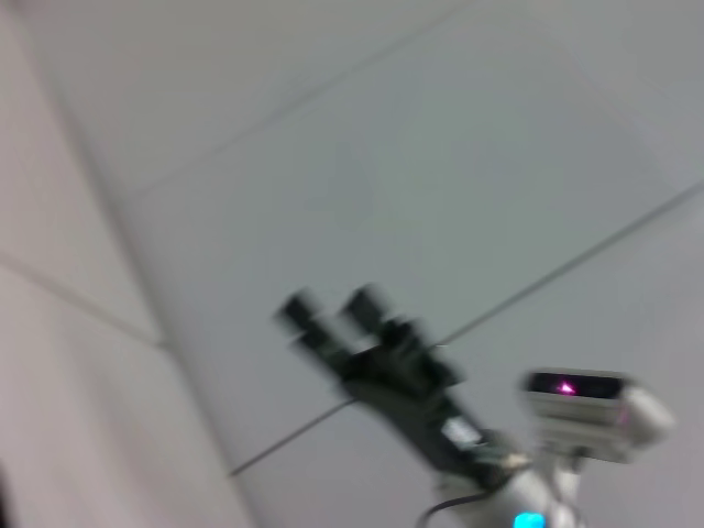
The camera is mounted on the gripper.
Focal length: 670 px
Q: Distance of the surface at column 523, row 328 from the lens?
[a] 109.4 cm [b] 77.8 cm
A: b
Q: What distance separates the surface at column 436, row 292 from the camera?
[a] 79.9 cm [b] 827.2 cm [c] 174.1 cm [d] 379.5 cm
A: a
Q: How far is the surface at column 441, row 114 from the surface at column 659, row 378?
[a] 7.8 cm [b] 40.5 cm [c] 23.4 cm [d] 13.5 cm
A: b
Q: Say the depth of the surface at column 39, row 438.
[a] 73.3 cm [b] 22.8 cm [c] 40.9 cm [d] 12.7 cm
A: c
Q: distance camera the surface at column 441, row 114
[a] 85.8 cm [b] 183.9 cm
A: a
